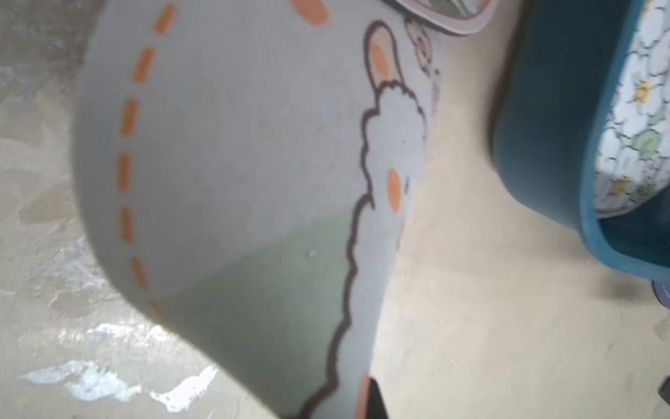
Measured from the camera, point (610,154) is 205mm away.
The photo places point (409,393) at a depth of 227mm.
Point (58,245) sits 143mm from the camera.
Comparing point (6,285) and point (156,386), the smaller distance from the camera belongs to point (6,285).
